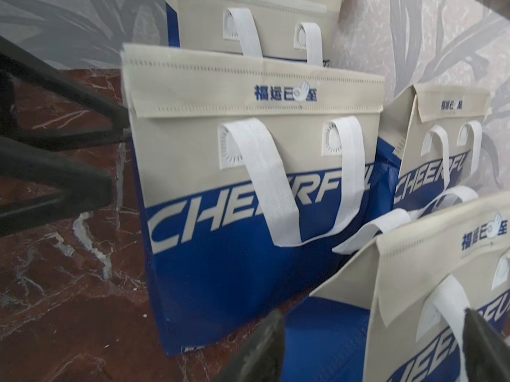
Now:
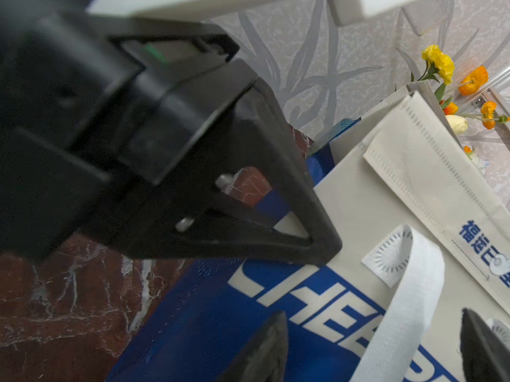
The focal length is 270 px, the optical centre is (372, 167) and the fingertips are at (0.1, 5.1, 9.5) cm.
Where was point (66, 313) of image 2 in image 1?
[41, 297]
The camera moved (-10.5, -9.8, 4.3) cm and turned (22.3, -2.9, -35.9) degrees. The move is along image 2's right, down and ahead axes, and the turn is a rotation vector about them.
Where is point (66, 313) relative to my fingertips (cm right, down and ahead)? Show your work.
In image 1: (41, 297)
Lens distortion: small
With the camera's turn undone = (41, 297) rotated by (-22.3, 2.9, 35.9) degrees = (-5, 178)
Disparity in y = 178 - 313 = -135 px
Pixels from centre = 178 - 167 = 11 px
Depth = (focal length · move down - pixels from centre · move ahead) / disparity = (270 · (-9.8) - 11 · 4.3) / (-135) = (-2646 - 47.3) / (-135) = -2693.3 / (-135) = 20.0 cm
Right of the camera ≈ -22.8 cm
Down from the camera ≈ 10.1 cm
From the fingertips = (right, down, depth) - fingertips = (-22.8, 10.1, 20.0) - (0.1, 5.1, 9.5) = (-22.9, 5.0, 10.5) cm
Would closing now pinch that exact spot? no
